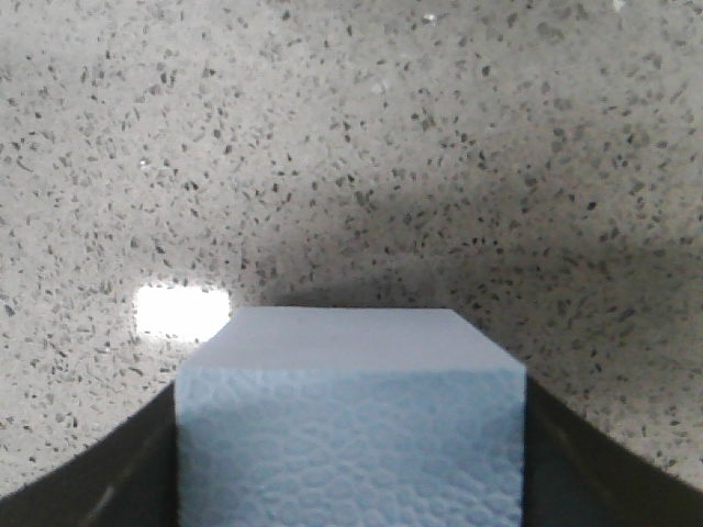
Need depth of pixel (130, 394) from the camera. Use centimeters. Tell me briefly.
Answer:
16.4 cm, roughly.
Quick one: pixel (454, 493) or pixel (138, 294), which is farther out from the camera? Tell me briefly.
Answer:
Farther: pixel (138, 294)
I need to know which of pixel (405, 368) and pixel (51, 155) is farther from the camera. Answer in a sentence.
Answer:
Pixel (51, 155) is further.
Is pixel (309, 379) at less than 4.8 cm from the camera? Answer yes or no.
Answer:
no
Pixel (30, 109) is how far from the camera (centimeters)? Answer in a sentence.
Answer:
It's about 15.4 cm away.
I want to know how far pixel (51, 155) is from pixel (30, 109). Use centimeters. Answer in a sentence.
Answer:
The distance is about 1.4 cm.
